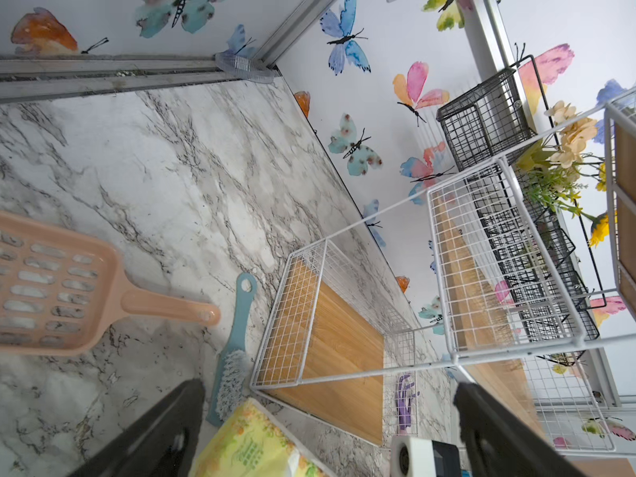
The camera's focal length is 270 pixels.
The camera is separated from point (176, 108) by 0.37 metres.
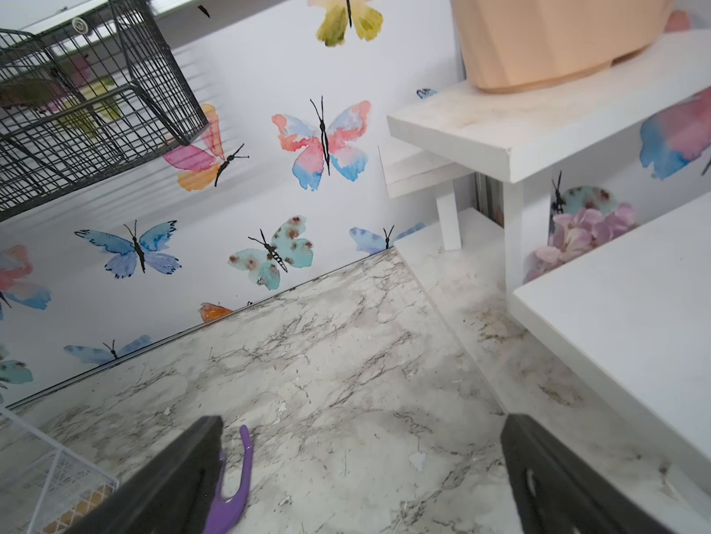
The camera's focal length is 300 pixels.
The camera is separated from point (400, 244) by 0.52 metres.
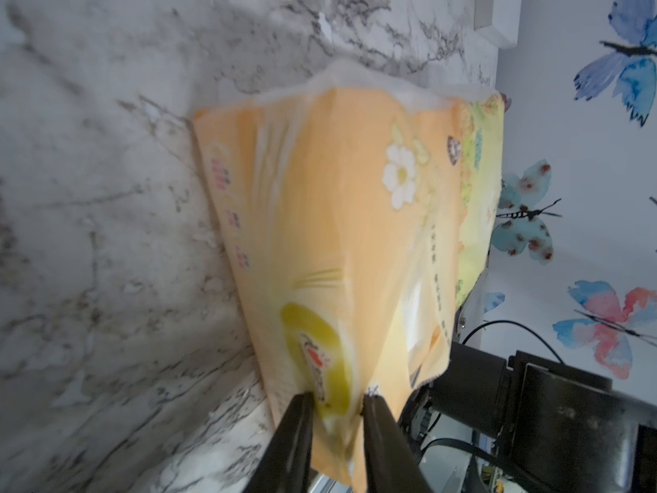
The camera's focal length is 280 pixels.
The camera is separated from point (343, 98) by 0.06 metres.
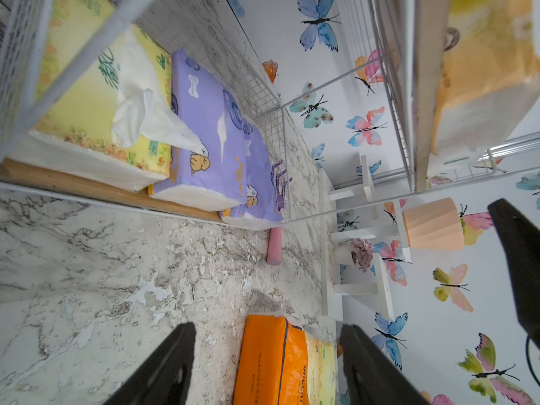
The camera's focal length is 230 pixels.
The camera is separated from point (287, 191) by 0.49 metres.
